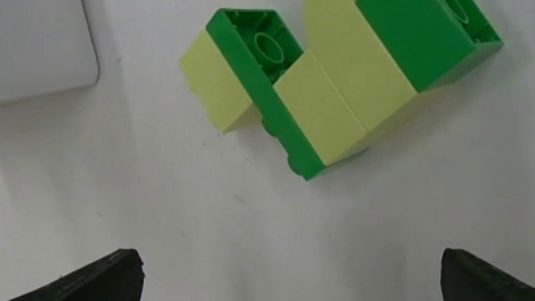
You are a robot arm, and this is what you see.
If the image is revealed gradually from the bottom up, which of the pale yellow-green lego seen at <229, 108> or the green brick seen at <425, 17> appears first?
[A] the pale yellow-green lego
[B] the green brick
A
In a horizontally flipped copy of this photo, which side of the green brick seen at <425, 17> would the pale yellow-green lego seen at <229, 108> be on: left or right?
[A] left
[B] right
B
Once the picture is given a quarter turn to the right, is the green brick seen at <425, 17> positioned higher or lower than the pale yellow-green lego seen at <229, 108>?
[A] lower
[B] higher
A
